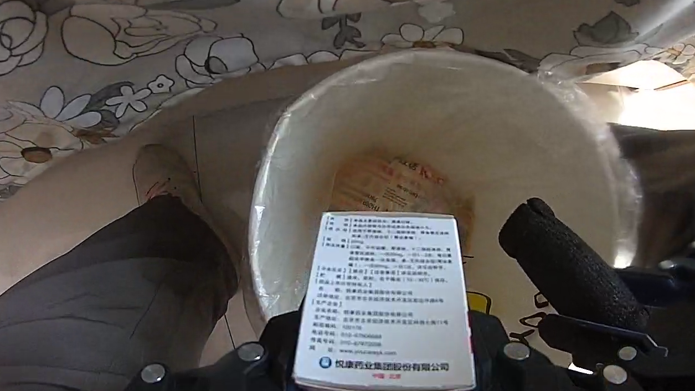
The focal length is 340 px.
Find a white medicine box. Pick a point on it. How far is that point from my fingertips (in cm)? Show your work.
Where the fingertips would meet: pixel (386, 292), depth: about 13.1 cm
White medicine box: pixel (389, 302), depth: about 8.5 cm
Forward = object depth - fingertip depth = 8.5 - 13.1 = -4.6 cm
Right of the fingertips: about 0.1 cm
Down from the fingertips: about -1.0 cm
Straight-line distance = sqrt(forward^2 + right^2 + down^2) = sqrt((-4.6)^2 + 0.1^2 + (-1.0)^2) = 4.7 cm
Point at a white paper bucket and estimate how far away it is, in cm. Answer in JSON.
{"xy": [494, 124], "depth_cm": 25.8}
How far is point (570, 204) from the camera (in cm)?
23.8
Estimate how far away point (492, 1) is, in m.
0.118
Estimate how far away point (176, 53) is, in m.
0.120
